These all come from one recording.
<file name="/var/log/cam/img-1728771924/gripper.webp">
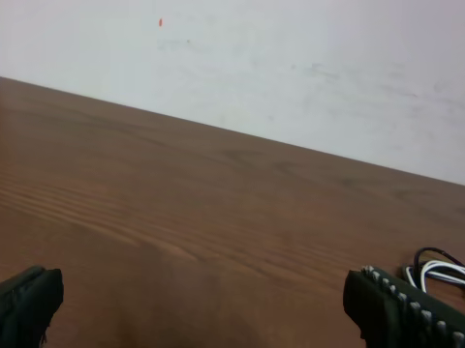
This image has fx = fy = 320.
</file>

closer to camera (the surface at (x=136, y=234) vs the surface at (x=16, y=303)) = The surface at (x=16, y=303)
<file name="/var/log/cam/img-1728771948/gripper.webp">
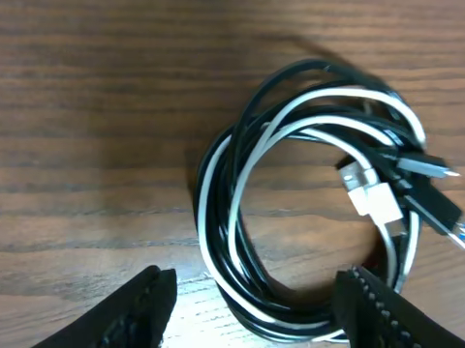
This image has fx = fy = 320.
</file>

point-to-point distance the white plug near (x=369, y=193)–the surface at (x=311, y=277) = 5 centimetres
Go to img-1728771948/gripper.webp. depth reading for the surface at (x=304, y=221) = 16 centimetres
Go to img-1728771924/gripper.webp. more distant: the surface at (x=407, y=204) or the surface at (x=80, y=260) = The surface at (x=407, y=204)
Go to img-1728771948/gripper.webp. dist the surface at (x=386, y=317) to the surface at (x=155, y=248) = 10 centimetres
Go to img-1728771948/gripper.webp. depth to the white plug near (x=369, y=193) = 14 centimetres
